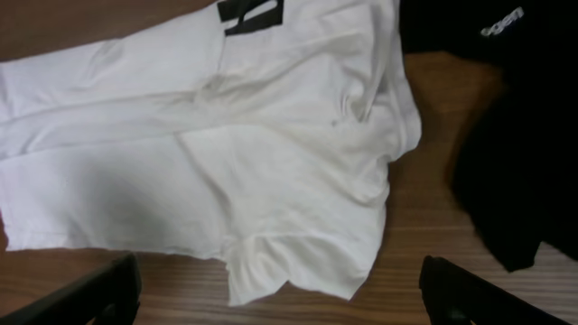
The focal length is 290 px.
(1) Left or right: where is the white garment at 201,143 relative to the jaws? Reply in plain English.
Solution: Left!
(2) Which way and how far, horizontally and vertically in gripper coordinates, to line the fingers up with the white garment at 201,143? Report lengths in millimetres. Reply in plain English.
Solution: Move 111 millimeters left and 65 millimeters down.
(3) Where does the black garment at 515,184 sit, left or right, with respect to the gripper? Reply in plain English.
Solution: Pretty sure it's right.
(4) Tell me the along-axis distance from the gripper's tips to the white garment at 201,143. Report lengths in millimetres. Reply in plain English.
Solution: Around 282 millimeters to go.
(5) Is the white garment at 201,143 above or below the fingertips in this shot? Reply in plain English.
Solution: In the shot, the white garment at 201,143 is above the fingertips.
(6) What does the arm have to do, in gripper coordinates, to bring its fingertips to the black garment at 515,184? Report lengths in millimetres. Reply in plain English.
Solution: Move the gripper 203 millimeters right, 54 millimeters down and 156 millimeters forward.
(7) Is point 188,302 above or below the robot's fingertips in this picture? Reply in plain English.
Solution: In the picture, point 188,302 is below the robot's fingertips.
